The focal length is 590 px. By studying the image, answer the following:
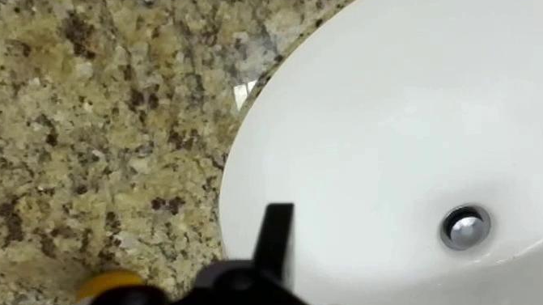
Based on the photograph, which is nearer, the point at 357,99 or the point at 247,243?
the point at 357,99

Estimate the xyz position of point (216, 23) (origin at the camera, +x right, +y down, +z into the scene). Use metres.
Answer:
(-0.031, -0.076, 0.358)

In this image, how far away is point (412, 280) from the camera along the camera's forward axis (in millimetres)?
456

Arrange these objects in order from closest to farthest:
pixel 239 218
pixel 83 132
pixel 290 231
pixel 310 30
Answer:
pixel 290 231 → pixel 310 30 → pixel 83 132 → pixel 239 218

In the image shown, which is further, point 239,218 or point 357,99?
point 239,218

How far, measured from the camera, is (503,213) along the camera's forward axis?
1.409ft

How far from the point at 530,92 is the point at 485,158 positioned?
0.181 feet

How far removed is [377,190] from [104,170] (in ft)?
0.593

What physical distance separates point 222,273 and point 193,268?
31.3 cm

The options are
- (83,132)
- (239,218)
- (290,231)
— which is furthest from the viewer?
(239,218)

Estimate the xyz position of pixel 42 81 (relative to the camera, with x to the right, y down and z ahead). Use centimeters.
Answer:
(-13.3, -4.2, 37.1)

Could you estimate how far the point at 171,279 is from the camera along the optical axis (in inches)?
16.83

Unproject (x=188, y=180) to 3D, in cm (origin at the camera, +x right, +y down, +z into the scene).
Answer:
(-5.3, 1.9, 39.8)

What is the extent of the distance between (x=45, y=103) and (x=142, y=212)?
90 millimetres

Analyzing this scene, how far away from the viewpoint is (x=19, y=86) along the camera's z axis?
372 mm

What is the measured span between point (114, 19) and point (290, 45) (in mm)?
101

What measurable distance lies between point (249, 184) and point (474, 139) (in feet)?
0.521

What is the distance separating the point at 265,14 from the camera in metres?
0.355

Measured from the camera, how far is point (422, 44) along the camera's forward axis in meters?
0.366

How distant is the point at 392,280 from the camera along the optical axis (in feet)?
1.492

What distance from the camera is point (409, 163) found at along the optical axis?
406mm

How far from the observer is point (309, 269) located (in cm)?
44.1

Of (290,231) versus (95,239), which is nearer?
(290,231)
